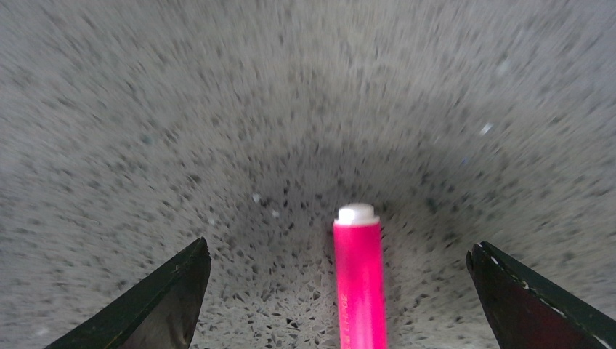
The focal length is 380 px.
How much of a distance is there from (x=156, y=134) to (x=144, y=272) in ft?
0.198

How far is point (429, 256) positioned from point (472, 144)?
0.048 m

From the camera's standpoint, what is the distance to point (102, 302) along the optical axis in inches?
4.88

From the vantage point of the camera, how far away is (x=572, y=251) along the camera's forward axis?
0.114m

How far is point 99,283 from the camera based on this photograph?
12.4 cm

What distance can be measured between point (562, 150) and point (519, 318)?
73mm

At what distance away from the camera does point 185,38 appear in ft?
0.399

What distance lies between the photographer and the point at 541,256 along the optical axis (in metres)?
0.115

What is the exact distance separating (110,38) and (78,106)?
0.105ft

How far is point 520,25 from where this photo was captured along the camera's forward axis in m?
0.116

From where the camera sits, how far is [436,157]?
11.7cm

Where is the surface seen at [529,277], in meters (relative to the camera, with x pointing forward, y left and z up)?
(0.077, -0.047, -0.027)

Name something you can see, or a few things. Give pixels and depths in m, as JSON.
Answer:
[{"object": "pink pen", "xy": [359, 283], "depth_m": 0.107}]

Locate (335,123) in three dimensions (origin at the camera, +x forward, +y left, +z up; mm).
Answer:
(119, -9, 23)

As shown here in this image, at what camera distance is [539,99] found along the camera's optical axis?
0.115m
